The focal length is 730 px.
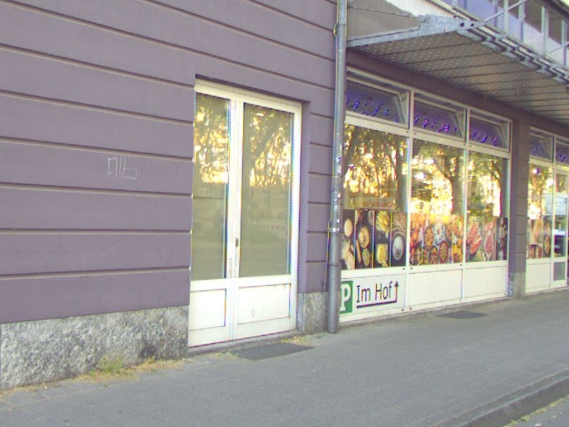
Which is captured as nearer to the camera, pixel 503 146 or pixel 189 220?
pixel 189 220

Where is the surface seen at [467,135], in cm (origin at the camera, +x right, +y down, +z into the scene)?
(267, -115, 1213)

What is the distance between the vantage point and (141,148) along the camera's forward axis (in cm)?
600

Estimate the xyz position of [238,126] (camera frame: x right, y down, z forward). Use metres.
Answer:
(-0.47, -0.82, 7.26)

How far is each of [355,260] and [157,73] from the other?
4.04m

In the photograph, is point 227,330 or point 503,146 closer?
point 227,330

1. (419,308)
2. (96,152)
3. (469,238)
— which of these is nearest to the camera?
(96,152)

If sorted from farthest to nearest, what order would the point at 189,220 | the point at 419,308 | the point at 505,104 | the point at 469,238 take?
1. the point at 505,104
2. the point at 469,238
3. the point at 419,308
4. the point at 189,220

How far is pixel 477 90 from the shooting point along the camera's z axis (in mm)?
12079

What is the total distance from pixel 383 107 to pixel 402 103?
43.8 inches

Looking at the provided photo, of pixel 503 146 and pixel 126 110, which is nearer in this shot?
pixel 126 110

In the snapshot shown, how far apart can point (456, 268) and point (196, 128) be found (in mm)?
6206

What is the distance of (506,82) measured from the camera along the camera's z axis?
11546mm

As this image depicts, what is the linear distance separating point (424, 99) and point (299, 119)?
375 centimetres

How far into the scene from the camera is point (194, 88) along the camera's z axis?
6529mm

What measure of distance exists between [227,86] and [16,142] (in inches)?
104

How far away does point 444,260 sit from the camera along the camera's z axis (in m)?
11.4

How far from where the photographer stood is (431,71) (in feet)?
35.0

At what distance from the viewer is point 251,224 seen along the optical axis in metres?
7.59

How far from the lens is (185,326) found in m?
6.48

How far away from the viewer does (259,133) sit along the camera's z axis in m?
7.70

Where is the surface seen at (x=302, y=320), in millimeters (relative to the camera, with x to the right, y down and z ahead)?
(166, 1120, 8224)

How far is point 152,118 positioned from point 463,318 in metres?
5.93
